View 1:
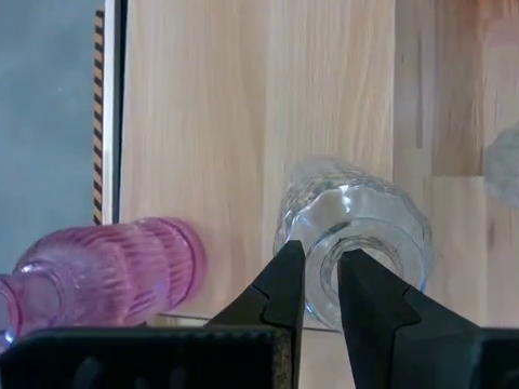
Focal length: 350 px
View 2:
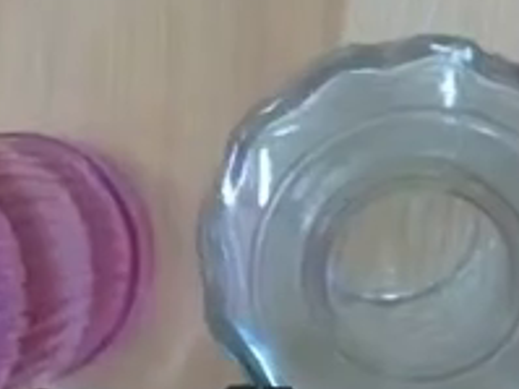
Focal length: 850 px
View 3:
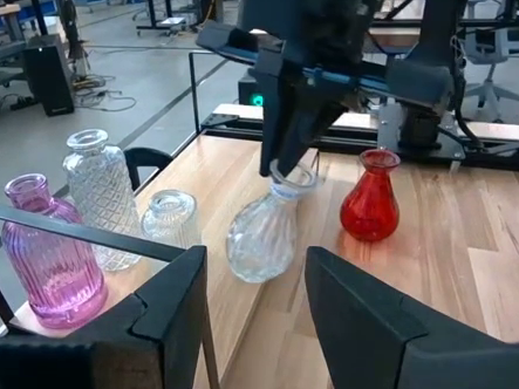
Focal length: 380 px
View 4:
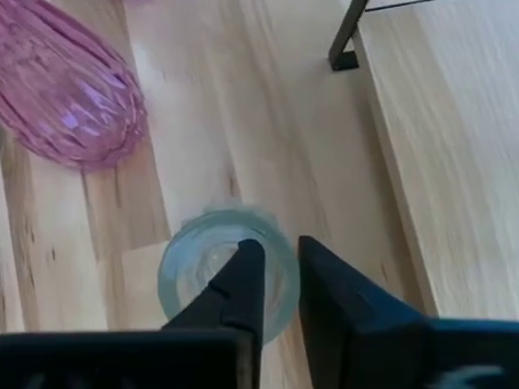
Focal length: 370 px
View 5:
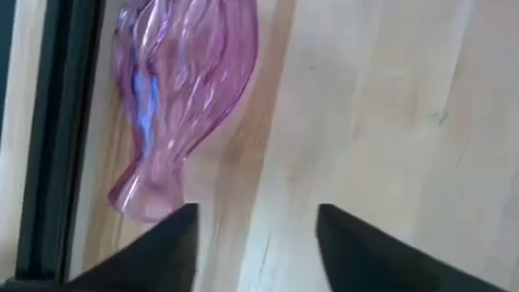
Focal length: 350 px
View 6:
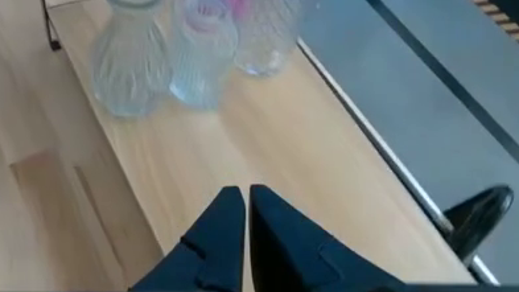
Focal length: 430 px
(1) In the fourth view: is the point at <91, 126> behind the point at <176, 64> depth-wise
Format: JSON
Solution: {"result": false}
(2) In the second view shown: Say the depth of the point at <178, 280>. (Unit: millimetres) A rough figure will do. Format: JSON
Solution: {"result_mm": 224}
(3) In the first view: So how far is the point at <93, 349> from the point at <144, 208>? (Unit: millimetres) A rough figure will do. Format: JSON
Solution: {"result_mm": 239}
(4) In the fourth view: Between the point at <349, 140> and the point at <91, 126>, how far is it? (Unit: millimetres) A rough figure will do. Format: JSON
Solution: {"result_mm": 141}
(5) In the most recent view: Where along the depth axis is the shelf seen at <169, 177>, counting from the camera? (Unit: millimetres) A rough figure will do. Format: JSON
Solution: {"result_mm": 307}
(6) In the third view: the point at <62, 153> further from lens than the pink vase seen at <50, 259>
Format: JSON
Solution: {"result": true}
